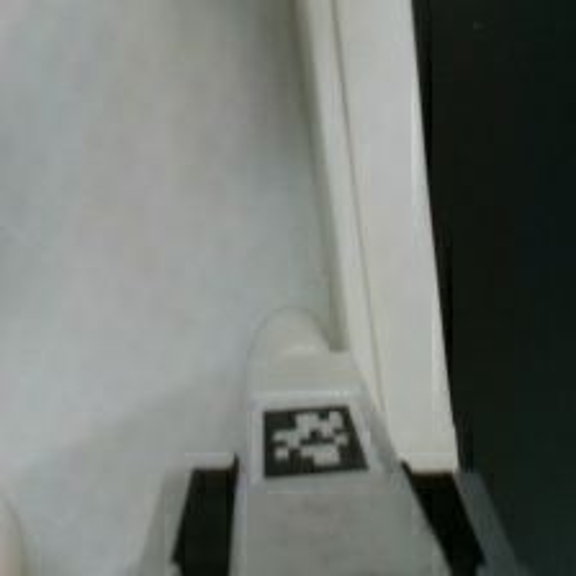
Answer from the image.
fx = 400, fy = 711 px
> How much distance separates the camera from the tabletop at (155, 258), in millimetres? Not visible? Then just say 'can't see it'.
137
